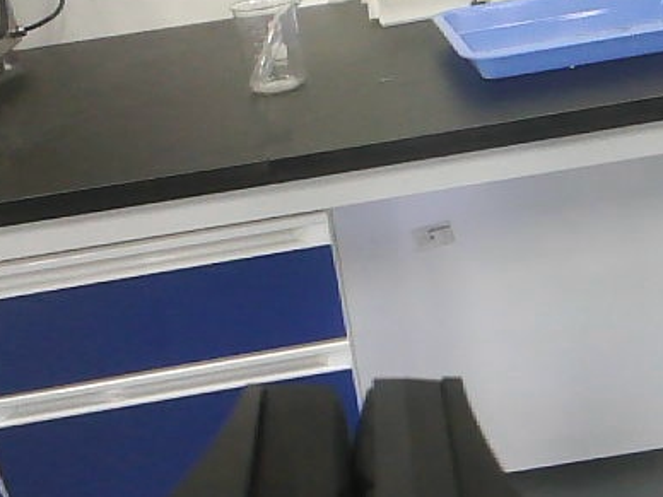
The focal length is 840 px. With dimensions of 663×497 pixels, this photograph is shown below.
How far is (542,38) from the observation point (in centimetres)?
101.3

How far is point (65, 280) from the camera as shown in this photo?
81.3 centimetres

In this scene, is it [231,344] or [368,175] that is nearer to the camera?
[368,175]

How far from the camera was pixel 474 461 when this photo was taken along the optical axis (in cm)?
9.4

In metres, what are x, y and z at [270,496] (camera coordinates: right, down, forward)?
(-0.007, 0.027, 0.094)

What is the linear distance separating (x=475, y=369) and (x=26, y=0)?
94.6cm

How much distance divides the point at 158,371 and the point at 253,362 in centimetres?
9.7

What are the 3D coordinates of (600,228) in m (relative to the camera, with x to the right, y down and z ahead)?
(0.394, -0.030, 1.213)

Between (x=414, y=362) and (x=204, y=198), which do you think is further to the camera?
(x=414, y=362)

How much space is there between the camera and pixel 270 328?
2.773 feet

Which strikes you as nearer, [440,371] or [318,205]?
[318,205]

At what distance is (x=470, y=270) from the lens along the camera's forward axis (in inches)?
48.52

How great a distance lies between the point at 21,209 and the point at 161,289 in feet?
0.49

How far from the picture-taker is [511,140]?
2.480 feet

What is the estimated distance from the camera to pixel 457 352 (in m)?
1.29

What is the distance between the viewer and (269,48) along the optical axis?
92.6 cm

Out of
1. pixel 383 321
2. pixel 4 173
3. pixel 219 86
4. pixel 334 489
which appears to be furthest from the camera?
pixel 383 321

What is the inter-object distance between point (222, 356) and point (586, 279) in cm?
63.2

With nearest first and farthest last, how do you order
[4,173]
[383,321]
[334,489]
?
[334,489], [4,173], [383,321]

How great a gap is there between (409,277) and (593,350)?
1.060 feet

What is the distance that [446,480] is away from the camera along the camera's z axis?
0.09 m

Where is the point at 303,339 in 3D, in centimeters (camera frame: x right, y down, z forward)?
(-2.7, 9.2, 85.2)

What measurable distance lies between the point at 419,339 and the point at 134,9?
2.374ft
